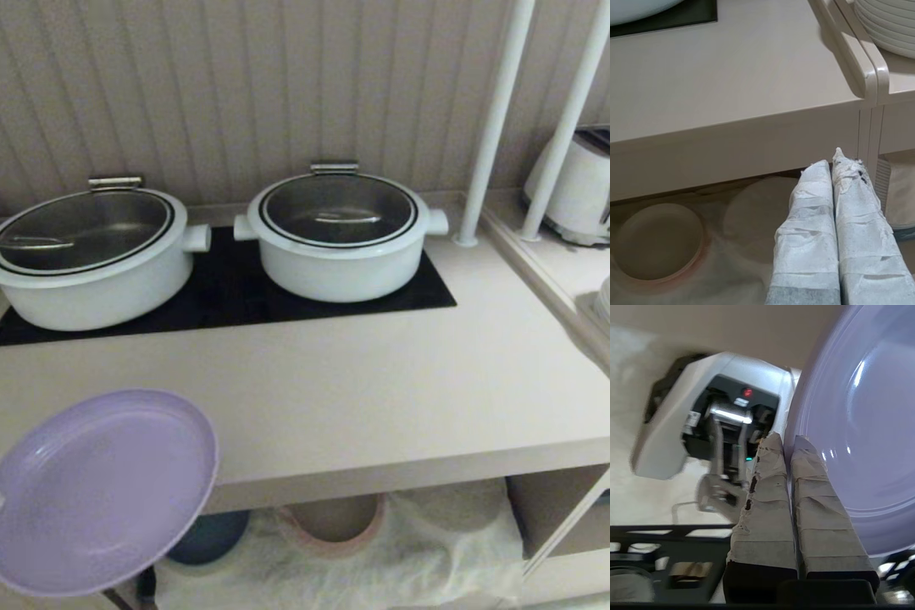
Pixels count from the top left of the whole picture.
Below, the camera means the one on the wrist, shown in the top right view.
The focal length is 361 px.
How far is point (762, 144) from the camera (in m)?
0.434
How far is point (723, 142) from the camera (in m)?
0.420
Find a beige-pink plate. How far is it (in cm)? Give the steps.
Position in the image: (661, 240)
Edge pixels: (621, 268), (696, 215)
Apparent size = sqrt((696 - 621)^2 + (268 - 215)^2) = 92 px
Actual size ≈ 19.1 cm
Distance from the camera = focal length * actual size / apparent size = 361 * 19.1 / 92 = 74.9 cm
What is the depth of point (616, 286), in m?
0.743
